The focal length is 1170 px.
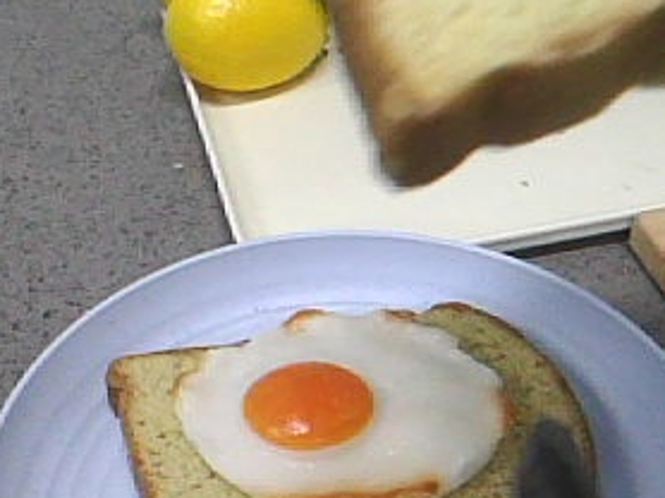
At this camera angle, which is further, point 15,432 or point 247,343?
point 247,343

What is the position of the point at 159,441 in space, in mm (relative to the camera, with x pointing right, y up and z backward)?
(-54, -60, -362)

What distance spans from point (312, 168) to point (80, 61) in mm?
164

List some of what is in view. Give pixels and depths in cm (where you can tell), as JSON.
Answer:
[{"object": "egg-topped sandwich", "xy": [338, 468], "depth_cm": 34.2}, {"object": "tray", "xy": [470, 171]}]

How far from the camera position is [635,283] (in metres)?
0.456

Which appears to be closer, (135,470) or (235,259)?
(135,470)

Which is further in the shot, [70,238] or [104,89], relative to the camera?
[104,89]

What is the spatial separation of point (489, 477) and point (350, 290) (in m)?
0.107

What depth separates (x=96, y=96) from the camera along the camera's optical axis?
1.902 ft

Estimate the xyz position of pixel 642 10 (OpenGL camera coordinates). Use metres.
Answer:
(0.045, 0.035, -0.176)

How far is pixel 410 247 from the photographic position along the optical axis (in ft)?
1.412

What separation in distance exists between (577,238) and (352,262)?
0.102m

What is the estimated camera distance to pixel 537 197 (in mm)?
499

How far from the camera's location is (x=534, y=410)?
14.55 inches

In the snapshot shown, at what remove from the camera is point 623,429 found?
1.243 feet

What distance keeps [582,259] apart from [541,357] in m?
0.091

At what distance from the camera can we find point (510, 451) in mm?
355

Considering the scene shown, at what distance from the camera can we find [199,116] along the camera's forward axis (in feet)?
1.757
